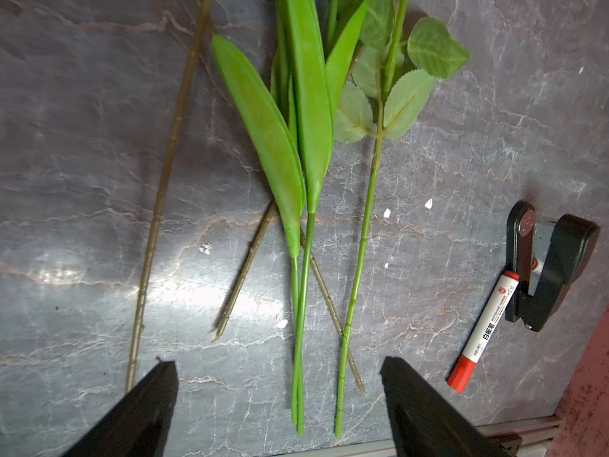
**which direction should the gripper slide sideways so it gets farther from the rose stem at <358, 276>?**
left

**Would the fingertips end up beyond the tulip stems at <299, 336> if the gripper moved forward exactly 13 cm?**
yes

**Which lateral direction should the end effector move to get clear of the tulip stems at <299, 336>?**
left

